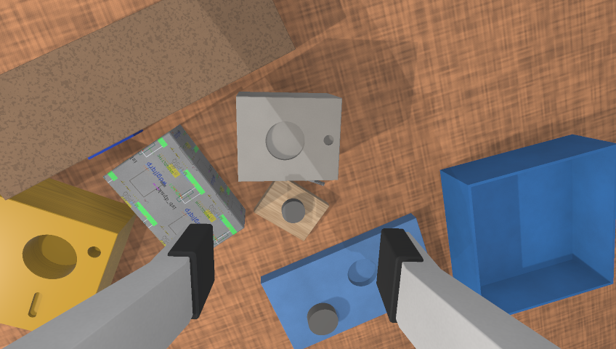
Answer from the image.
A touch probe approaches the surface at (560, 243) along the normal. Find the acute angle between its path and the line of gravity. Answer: Approximately 0°
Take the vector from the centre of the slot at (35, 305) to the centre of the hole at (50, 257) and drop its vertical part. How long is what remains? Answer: Approximately 4.9 centimeters
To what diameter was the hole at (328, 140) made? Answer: Approximately 0.9 centimeters
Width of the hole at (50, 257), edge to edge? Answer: Approximately 4.2 centimeters
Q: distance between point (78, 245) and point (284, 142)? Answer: Approximately 19.4 centimeters
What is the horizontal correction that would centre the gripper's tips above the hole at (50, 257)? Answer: Approximately 20.8 centimeters
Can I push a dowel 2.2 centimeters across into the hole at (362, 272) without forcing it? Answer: Yes
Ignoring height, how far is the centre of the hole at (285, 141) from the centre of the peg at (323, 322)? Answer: Approximately 21.5 centimeters
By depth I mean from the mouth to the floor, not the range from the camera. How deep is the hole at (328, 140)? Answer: Approximately 0.4 centimeters
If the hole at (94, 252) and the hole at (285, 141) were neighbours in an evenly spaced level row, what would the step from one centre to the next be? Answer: Approximately 18.9 centimeters
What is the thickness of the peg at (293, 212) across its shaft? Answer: Approximately 2.4 centimeters
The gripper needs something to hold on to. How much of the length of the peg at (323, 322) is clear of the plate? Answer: Approximately 1.2 centimeters
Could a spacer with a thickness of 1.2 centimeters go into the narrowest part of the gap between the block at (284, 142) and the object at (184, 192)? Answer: Yes
